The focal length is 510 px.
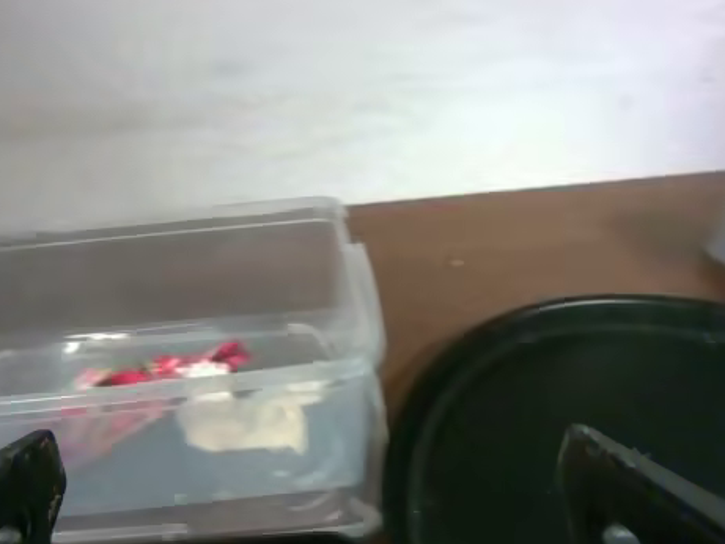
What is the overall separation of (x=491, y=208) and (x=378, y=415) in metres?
0.367

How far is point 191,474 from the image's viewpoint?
27.6 cm

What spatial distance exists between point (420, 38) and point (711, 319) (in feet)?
1.241

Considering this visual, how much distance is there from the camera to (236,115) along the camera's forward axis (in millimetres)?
559

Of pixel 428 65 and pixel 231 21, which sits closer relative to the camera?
pixel 231 21

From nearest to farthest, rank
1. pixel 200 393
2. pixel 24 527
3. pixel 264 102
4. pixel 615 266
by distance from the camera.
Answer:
1. pixel 24 527
2. pixel 200 393
3. pixel 615 266
4. pixel 264 102

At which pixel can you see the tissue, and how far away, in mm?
(242,423), 258 mm

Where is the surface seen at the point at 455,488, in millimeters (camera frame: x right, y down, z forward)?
(49, 117, 281)

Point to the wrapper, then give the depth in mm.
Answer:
(164, 368), 330 mm

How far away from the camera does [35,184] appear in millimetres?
557

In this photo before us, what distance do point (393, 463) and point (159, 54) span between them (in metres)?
0.468

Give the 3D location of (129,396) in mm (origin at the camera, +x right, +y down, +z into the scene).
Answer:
(-108, 58, 228)

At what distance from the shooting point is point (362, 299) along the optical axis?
0.933ft

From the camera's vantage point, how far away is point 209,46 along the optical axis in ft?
1.708

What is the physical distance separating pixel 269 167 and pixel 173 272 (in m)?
0.243

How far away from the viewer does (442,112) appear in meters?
0.597

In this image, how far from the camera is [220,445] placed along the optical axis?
10.46 inches

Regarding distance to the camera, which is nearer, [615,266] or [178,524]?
[178,524]

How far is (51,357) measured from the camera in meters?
0.380
